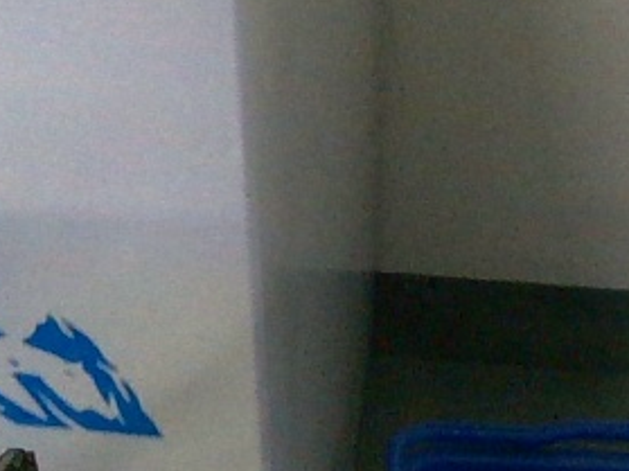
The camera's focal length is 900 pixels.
[request] I'd like the distance from the camera to the spot at pixel (111, 129).
[reply] 26.9 centimetres or so.
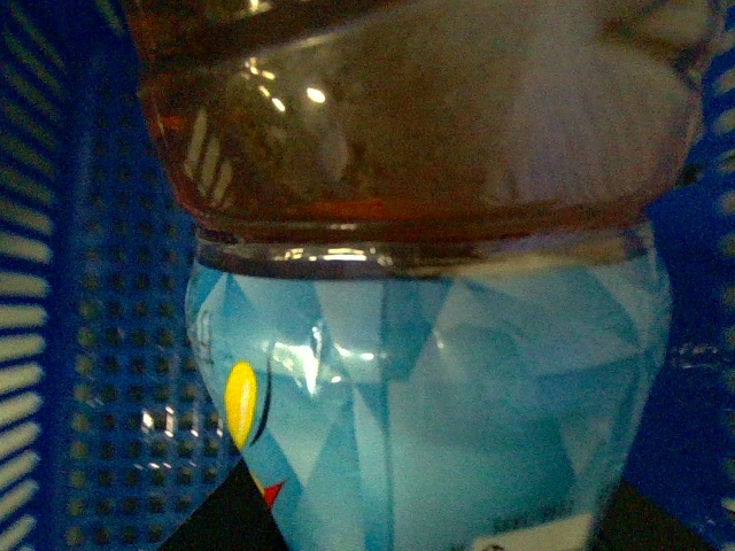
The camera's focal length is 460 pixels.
[request] I'd like the distance from the camera to the spot at pixel (169, 378).
[reply] 27.6 centimetres or so.
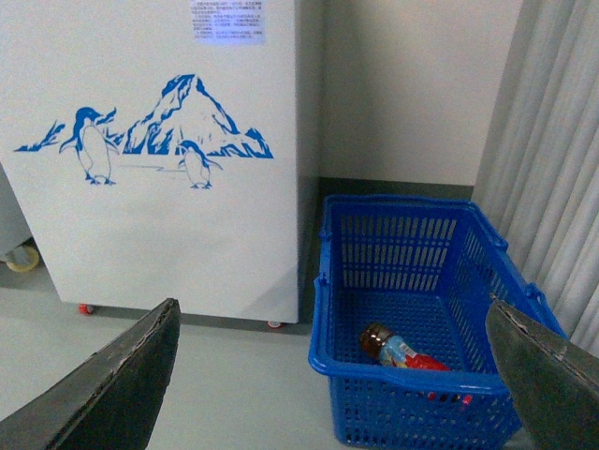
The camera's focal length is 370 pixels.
[request] I'd like the distance from the camera to the spot at pixel (538, 409).
[reply] 8.2 centimetres or so.
